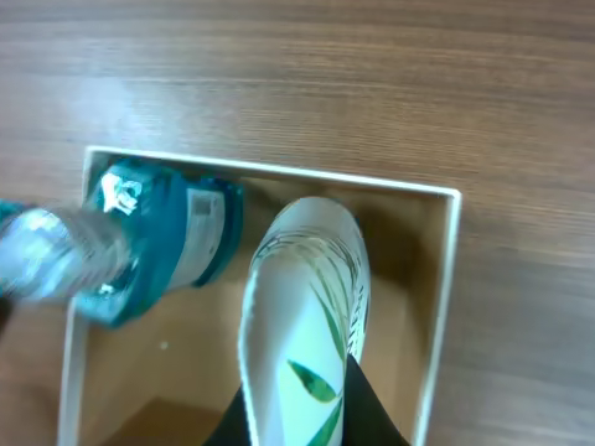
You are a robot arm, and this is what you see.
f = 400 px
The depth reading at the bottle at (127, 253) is 165 mm.
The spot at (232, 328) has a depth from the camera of 304 mm.
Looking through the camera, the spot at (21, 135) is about 325 mm away.
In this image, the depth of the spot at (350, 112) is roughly 286 mm.
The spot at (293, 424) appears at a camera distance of 63 mm.
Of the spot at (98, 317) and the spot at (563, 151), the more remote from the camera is the spot at (563, 151).
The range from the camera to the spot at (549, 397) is 272 mm.
